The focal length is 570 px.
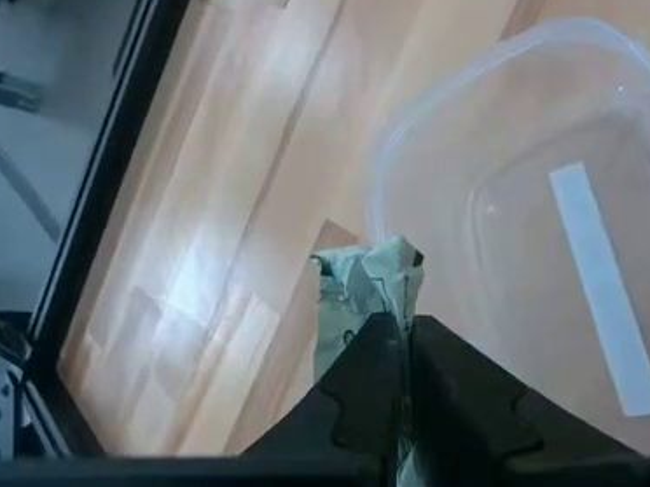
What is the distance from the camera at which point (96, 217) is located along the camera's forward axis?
1.271 ft

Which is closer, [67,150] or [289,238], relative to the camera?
[289,238]

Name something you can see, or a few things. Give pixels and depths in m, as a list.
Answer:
- crumpled Stevia packet (374, 278): 0.105 m

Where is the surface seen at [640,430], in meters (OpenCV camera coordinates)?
(0.094, 0.056, 0.163)

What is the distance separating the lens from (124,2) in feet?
7.019

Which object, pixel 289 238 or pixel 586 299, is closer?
pixel 586 299

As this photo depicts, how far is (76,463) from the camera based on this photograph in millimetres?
36

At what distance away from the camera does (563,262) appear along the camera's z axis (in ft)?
0.607

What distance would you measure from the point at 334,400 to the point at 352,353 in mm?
16

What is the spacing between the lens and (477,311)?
0.666ft

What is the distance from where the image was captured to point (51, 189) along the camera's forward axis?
7.753 feet

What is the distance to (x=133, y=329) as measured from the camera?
13.86 inches

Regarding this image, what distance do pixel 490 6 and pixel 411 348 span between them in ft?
0.567

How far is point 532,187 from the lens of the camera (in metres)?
0.195

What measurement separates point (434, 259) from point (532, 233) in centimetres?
4.0

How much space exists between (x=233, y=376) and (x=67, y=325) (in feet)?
0.587

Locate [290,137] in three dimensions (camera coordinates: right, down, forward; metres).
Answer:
(-0.016, -0.053, 0.281)

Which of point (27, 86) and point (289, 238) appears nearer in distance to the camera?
point (289, 238)
